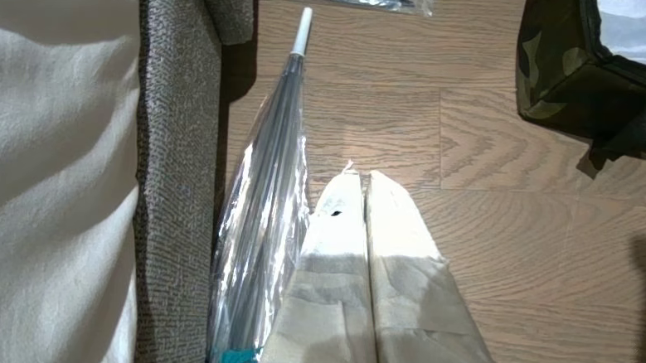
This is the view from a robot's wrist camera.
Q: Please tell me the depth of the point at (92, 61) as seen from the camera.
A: Around 10.4 in.
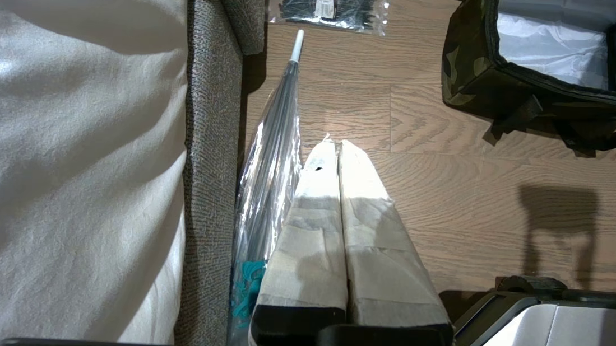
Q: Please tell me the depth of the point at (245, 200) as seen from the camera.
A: Around 23.6 in.
